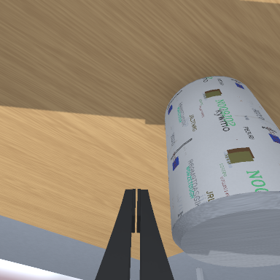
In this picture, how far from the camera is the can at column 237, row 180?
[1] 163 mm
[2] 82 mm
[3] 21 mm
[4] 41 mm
2
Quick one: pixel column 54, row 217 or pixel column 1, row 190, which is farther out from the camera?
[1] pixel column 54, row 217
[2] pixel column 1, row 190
1
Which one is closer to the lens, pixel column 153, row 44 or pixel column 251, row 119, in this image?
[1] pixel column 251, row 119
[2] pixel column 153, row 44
1
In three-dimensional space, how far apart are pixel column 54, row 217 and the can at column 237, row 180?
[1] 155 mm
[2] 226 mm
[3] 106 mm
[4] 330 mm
4
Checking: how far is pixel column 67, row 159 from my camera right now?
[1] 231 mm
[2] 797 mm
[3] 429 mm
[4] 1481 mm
1
